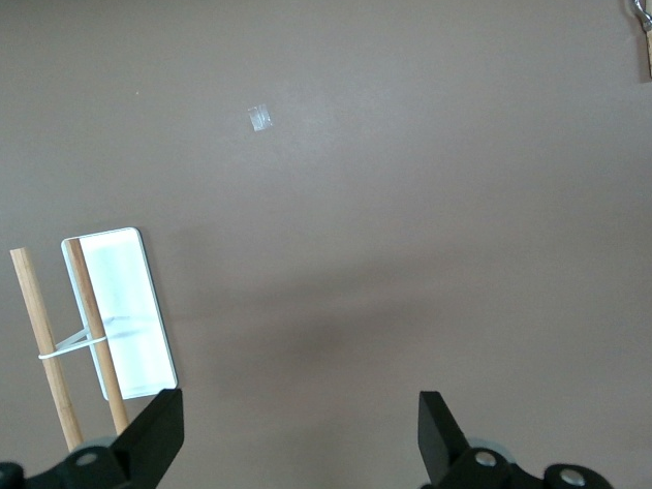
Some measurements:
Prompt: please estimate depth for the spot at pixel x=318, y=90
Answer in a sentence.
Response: The spot at pixel x=318, y=90 has a depth from the camera of 20.2 inches.

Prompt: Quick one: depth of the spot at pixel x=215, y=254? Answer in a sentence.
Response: From where the picture was taken, the spot at pixel x=215, y=254 is about 21.3 inches away.

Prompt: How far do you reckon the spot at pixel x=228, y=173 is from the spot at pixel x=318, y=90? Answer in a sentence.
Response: The segment joining the spot at pixel x=228, y=173 and the spot at pixel x=318, y=90 has a length of 6.2 inches.

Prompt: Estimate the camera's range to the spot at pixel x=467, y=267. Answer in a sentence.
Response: The camera sees the spot at pixel x=467, y=267 at a depth of 21.4 inches.

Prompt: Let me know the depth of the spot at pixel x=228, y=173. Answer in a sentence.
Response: The distance from the camera to the spot at pixel x=228, y=173 is 20.7 inches.

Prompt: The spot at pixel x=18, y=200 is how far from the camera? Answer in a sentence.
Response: In camera coordinates, the spot at pixel x=18, y=200 has a depth of 20.9 inches.

